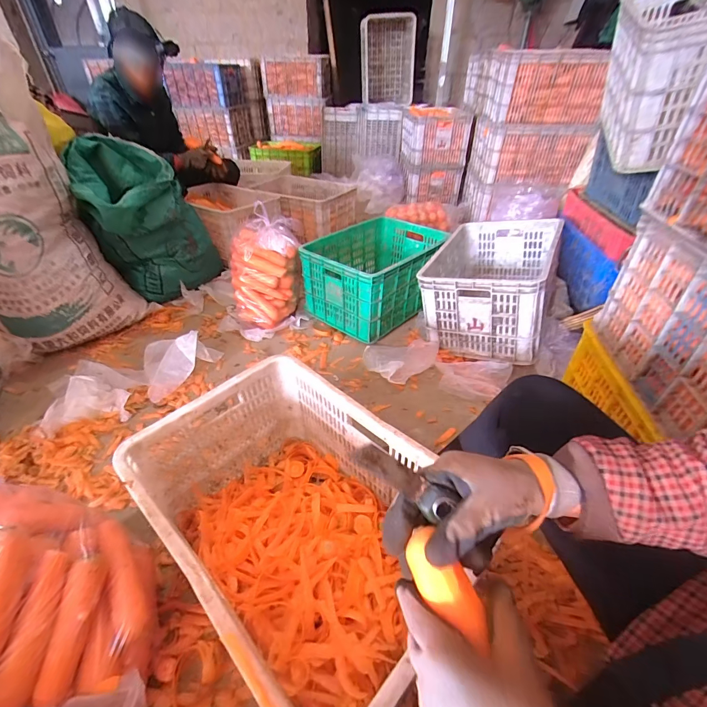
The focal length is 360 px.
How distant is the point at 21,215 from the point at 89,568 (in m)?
1.00

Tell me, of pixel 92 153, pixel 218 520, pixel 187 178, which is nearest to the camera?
pixel 218 520

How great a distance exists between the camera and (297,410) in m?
0.85

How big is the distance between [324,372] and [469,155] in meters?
1.79

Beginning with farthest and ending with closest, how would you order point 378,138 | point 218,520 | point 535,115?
1. point 378,138
2. point 535,115
3. point 218,520

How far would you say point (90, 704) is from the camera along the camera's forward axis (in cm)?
47.8

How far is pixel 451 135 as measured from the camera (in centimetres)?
204.8

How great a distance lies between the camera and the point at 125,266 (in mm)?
1327

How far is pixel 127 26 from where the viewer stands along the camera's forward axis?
1.38 metres

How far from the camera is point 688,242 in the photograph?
1.846ft

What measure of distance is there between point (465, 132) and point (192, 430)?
216.6 cm

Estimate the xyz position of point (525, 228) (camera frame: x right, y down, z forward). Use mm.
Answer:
(621, -449, 1295)

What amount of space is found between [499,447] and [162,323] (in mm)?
1255

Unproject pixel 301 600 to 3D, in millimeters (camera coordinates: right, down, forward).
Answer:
(-82, 386, 562)

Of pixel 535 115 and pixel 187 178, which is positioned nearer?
pixel 535 115

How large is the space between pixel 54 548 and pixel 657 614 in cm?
73.6

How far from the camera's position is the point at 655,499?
29.8 cm

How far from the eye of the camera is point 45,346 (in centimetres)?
113.6

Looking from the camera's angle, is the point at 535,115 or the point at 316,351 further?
the point at 535,115

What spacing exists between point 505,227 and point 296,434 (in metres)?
1.05

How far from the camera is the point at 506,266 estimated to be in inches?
55.34

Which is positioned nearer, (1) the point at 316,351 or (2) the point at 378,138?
(1) the point at 316,351

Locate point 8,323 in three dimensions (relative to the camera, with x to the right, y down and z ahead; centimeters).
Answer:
(-102.2, -9.0, 106.5)
